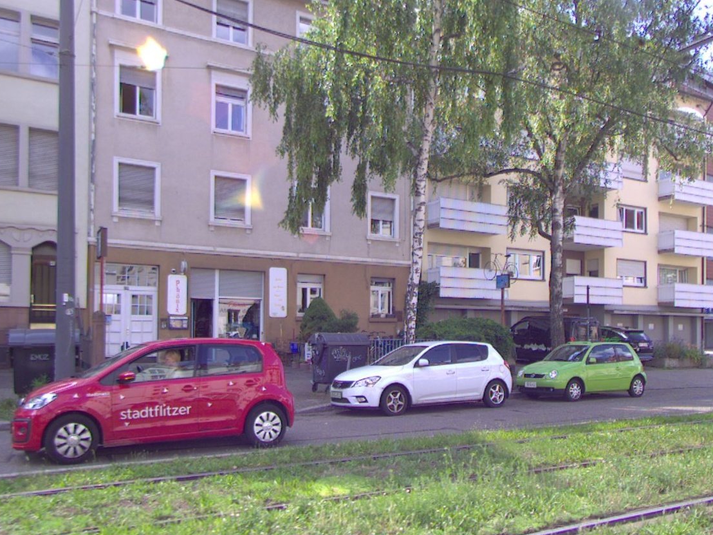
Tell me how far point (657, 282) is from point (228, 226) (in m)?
24.2

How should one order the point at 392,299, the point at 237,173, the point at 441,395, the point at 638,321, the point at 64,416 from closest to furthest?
the point at 64,416, the point at 441,395, the point at 237,173, the point at 392,299, the point at 638,321

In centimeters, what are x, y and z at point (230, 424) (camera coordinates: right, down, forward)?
(-167, 201, 835)

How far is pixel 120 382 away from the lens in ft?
25.5

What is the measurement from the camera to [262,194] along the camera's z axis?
24202 millimetres

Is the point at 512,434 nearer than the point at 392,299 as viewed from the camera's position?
Yes

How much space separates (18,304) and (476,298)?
1824cm

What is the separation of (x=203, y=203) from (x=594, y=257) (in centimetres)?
2082

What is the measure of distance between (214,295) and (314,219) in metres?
5.11

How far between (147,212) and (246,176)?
12.7ft

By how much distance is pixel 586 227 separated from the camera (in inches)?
1222

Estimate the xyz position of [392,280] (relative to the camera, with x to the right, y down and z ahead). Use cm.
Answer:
(151, 55, 2672)

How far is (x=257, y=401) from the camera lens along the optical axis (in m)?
8.49

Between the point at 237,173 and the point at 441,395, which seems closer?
the point at 441,395

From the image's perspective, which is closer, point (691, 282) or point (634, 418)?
point (634, 418)

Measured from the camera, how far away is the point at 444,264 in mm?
26777

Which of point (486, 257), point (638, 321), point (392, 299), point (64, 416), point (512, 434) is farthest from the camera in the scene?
point (638, 321)

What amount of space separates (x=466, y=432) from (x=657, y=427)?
2895 millimetres

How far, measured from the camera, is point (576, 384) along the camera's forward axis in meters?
15.5

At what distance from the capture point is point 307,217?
82.8ft

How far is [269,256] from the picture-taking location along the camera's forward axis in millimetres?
24118

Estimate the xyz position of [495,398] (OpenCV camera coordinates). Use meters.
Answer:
(3.10, 2.82, 13.89)

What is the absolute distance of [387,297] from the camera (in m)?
26.8
